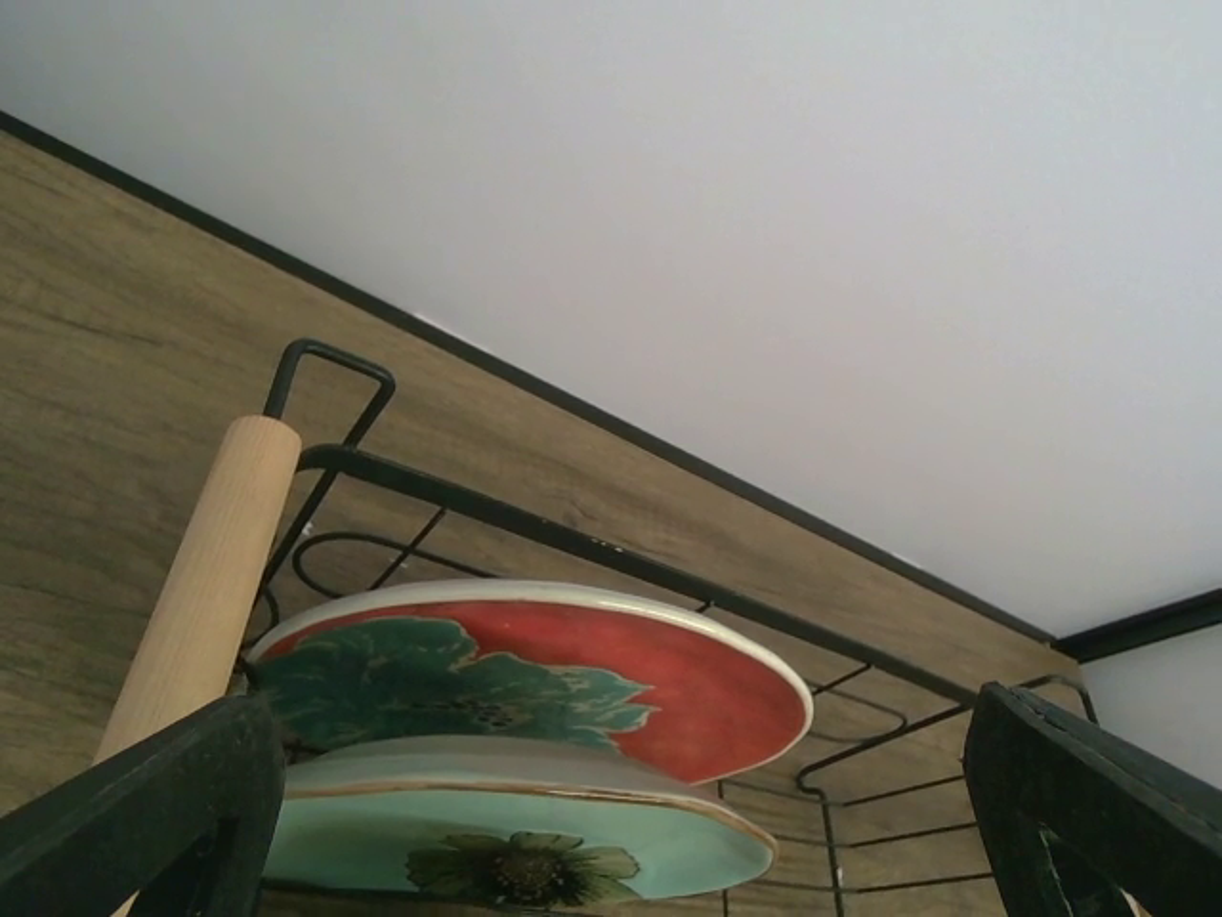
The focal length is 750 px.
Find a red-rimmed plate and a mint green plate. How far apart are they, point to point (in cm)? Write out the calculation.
Red-rimmed plate: pixel (642, 679), depth: about 30.0 cm
Mint green plate: pixel (524, 822), depth: about 28.2 cm
Gap across the image: about 6.7 cm
Depth gap = 30.0 - 28.2 = 1.8 cm
Distance = sqrt(gap across the image^2 + depth gap^2) = sqrt(6.7^2 + 1.8^2) = 6.9 cm
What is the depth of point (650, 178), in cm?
44.7
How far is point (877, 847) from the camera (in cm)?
53.9
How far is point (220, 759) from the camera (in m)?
0.081
